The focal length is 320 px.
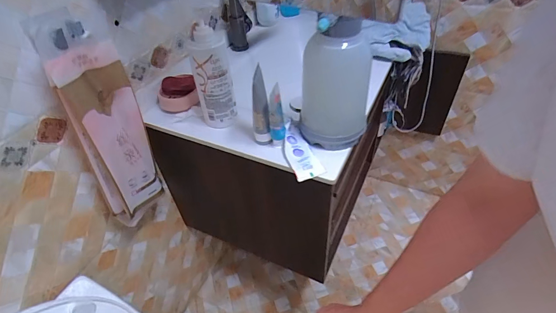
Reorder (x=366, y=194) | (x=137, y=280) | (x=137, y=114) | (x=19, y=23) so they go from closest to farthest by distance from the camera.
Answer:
(x=19, y=23) → (x=137, y=114) → (x=137, y=280) → (x=366, y=194)

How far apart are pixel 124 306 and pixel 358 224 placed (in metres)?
1.068

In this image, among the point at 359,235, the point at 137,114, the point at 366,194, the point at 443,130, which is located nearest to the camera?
the point at 137,114

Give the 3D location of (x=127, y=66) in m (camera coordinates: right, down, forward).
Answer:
(-0.332, -0.199, 0.711)

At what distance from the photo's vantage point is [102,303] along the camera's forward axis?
0.558 m

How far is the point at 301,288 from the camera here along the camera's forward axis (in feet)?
4.079

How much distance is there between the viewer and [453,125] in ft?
4.078

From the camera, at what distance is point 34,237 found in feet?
2.047

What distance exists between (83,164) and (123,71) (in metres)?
0.212

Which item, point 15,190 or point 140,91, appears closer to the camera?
point 15,190

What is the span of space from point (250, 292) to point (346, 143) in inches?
33.66

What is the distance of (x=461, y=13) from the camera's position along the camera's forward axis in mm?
1020

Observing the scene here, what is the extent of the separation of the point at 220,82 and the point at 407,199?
1.181 metres

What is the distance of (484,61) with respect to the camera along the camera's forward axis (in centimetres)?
106.6

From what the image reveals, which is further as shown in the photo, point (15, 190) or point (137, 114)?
point (137, 114)

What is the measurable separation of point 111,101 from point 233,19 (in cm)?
47.9

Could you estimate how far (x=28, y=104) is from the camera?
0.552 meters

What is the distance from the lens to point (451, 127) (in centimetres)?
125.2

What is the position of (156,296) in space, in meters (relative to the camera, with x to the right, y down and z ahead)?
(-0.392, 0.453, 1.039)

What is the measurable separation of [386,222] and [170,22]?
1170 mm

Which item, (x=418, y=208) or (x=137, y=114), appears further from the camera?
(x=418, y=208)

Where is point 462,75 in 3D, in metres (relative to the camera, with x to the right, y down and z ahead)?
(0.633, -0.279, 1.102)

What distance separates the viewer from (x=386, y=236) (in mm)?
1388
